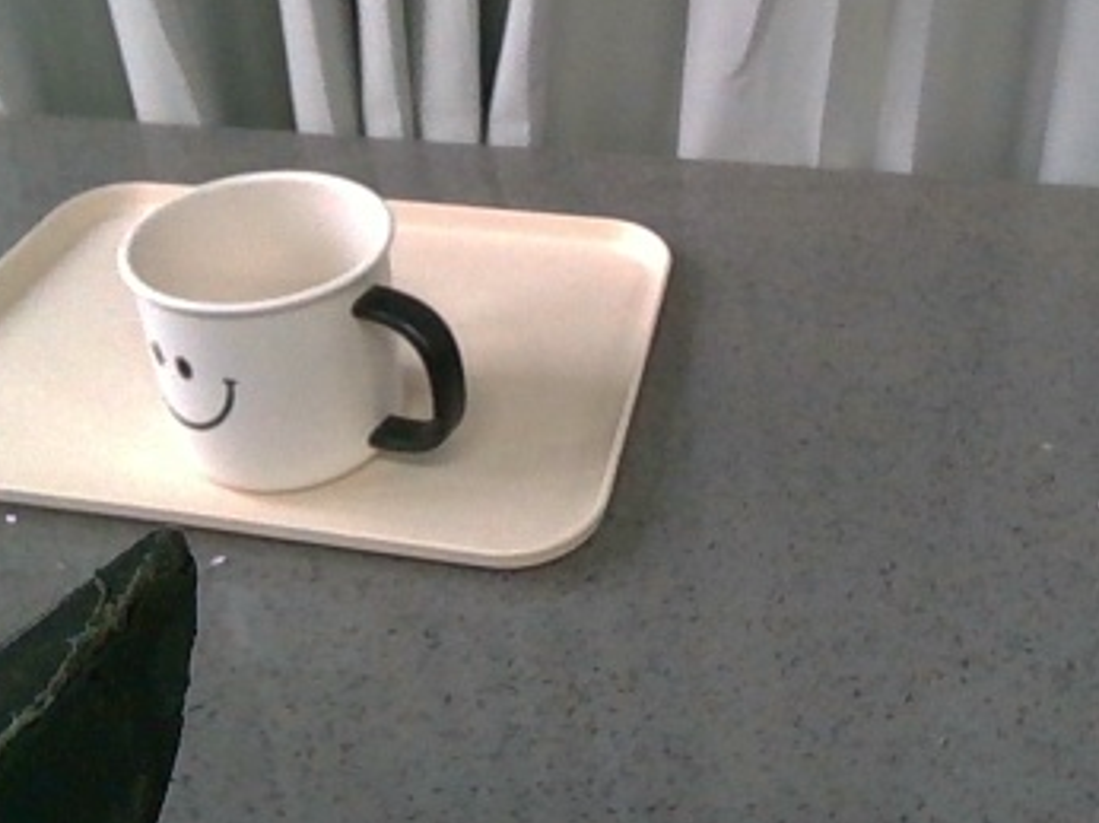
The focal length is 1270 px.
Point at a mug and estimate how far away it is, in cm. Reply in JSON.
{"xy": [258, 325], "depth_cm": 41.9}
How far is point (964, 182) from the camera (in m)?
0.672
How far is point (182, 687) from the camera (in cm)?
9.7
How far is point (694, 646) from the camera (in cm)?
40.2
